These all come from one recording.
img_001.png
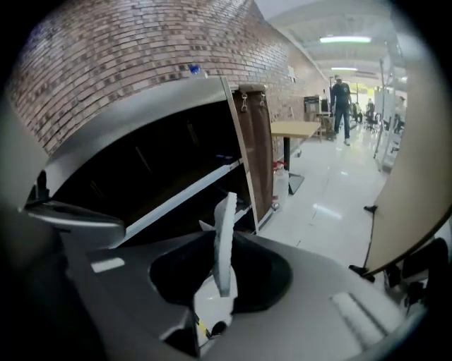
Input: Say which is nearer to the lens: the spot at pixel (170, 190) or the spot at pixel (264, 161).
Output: spot at pixel (170, 190)
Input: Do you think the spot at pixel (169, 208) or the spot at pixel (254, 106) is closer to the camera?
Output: spot at pixel (169, 208)
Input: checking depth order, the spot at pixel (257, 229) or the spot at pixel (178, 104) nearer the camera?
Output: spot at pixel (178, 104)
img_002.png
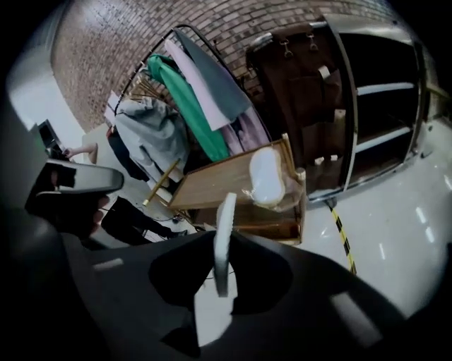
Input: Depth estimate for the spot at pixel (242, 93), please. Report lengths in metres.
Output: 0.335
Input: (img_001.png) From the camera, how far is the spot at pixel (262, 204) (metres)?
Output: 0.683
